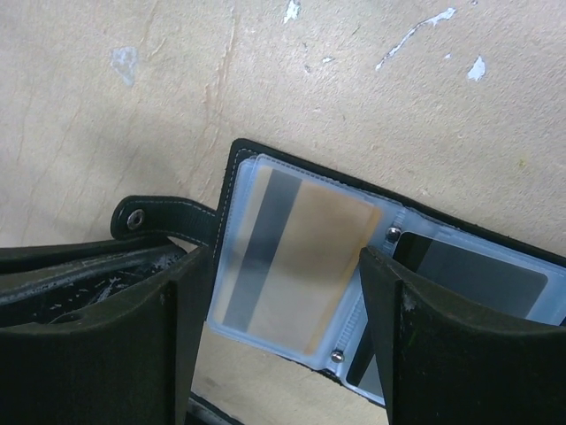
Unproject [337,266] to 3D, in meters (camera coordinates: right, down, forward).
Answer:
(0.022, 0.022, 0.155)

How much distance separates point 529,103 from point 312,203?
85 millimetres

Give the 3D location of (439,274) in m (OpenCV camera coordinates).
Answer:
(0.060, 0.023, 0.137)

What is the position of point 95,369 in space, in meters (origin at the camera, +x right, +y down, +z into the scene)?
(-0.034, 0.027, 0.061)

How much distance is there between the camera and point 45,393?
54mm

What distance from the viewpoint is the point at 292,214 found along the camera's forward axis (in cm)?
15.2

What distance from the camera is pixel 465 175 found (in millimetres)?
131

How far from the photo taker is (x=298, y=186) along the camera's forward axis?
148 millimetres

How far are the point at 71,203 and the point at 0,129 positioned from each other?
0.06 meters

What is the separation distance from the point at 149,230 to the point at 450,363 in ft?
0.47

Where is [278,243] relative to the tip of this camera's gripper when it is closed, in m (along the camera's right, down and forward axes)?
(-0.004, -0.004, 0.009)

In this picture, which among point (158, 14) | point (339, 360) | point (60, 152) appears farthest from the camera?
point (60, 152)

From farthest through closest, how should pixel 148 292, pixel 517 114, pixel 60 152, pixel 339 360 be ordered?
1. pixel 60 152
2. pixel 339 360
3. pixel 517 114
4. pixel 148 292

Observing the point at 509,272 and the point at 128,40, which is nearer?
the point at 509,272

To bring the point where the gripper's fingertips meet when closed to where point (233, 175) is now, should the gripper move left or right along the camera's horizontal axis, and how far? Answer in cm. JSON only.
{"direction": "left", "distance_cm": 2.4}

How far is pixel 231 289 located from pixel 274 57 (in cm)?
11.0

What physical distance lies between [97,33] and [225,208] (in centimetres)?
10.3

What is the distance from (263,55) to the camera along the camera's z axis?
5.54 inches

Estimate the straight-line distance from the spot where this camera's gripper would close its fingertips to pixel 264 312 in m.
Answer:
0.04

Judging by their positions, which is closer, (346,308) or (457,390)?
(457,390)

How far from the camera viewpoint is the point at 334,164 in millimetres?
146

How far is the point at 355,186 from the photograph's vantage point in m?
0.14

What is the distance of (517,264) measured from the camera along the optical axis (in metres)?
0.13

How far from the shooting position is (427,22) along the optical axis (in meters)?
0.12

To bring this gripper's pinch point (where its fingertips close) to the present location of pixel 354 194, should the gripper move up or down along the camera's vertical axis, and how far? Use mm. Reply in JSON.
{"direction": "up", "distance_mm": 25}

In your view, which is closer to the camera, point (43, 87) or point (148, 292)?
point (148, 292)
